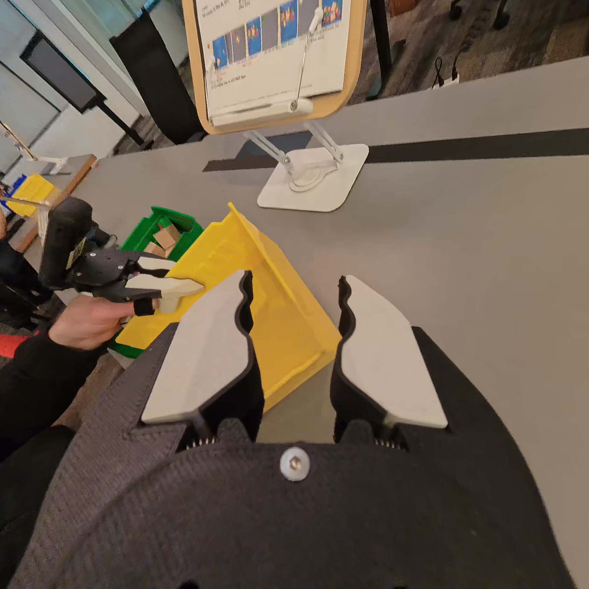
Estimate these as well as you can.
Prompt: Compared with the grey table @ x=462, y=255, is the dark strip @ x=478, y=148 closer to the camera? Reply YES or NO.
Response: NO

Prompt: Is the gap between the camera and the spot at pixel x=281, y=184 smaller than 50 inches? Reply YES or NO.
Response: YES

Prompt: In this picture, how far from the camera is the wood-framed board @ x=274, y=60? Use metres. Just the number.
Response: 0.342

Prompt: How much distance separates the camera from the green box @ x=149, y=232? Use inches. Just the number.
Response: 23.9

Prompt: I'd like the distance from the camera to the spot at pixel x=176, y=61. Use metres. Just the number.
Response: 4.624

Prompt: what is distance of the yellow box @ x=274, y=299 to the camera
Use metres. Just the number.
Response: 0.358

